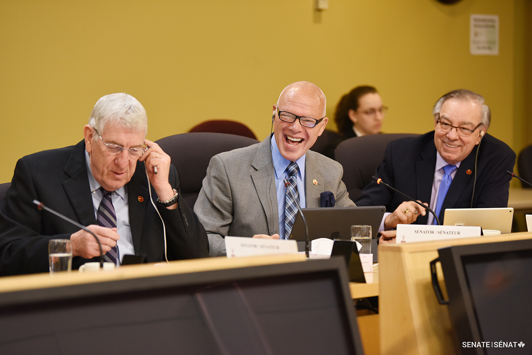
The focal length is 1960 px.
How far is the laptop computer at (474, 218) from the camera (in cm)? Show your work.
Edges: (443, 220), (512, 220)
Real size: about 18.8 cm
Size in pixels = 512 - 443 = 69 px
Depth = focal length * real size / size in pixels = 1960 * 18.8 / 69 = 534.0 cm
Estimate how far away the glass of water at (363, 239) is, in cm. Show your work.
Edges: (361, 225), (361, 253)
Real size: about 7.6 cm
Size in pixels = 253 - 225 = 28 px
Depth = focal length * real size / size in pixels = 1960 * 7.6 / 28 = 532.0 cm
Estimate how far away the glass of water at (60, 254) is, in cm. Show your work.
Edges: (60, 239), (60, 271)
Real size: about 8.2 cm
Size in pixels = 271 - 239 = 32 px
Depth = focal length * real size / size in pixels = 1960 * 8.2 / 32 = 502.2 cm
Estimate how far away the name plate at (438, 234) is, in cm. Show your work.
Edges: (396, 233), (481, 233)
Real size: about 22.4 cm
Size in pixels = 481 - 396 = 85 px
Depth = focal length * real size / size in pixels = 1960 * 22.4 / 85 = 516.5 cm
